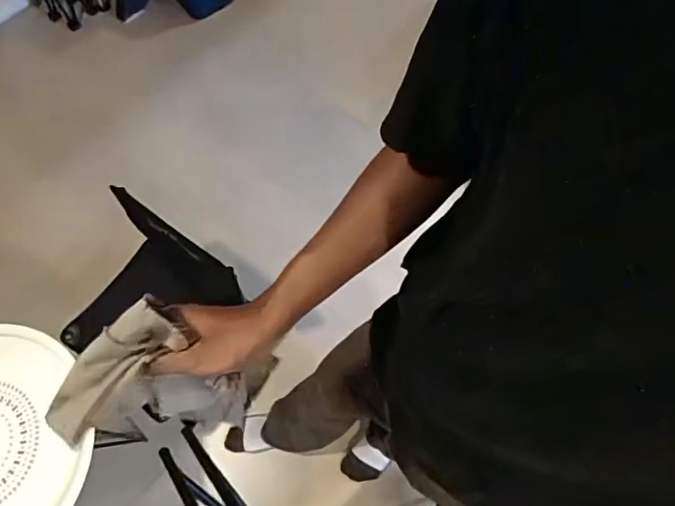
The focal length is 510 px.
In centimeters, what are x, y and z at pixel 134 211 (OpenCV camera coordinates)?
(-43.7, -8.9, 107.0)

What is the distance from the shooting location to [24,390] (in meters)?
0.939

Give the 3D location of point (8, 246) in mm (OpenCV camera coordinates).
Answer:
(-1257, -26, 1873)

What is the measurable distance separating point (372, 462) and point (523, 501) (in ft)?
2.934

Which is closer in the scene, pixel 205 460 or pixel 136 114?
pixel 205 460

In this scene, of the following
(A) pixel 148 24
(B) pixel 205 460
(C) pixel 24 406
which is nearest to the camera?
(B) pixel 205 460

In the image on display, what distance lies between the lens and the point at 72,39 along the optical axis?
77.38 inches

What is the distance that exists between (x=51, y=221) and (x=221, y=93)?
83.7 cm

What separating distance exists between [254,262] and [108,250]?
29.16 inches

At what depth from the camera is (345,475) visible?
139.5 cm

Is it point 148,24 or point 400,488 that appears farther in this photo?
point 148,24

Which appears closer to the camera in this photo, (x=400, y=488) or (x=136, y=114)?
(x=400, y=488)

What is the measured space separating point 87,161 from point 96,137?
0.100 m

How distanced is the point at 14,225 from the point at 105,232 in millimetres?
327

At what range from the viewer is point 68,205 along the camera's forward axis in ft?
6.351

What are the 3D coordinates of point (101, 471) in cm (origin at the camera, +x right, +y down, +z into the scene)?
(-45.4, 41.8, 95.6)

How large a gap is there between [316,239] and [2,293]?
6.269 feet

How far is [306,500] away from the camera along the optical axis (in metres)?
1.376

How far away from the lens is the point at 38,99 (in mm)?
1730

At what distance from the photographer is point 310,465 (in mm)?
1387

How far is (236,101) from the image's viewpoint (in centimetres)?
203.3

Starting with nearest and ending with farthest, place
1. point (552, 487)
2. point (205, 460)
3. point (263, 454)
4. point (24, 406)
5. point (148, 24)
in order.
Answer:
1. point (205, 460)
2. point (552, 487)
3. point (24, 406)
4. point (263, 454)
5. point (148, 24)

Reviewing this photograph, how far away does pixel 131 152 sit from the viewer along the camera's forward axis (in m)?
1.953
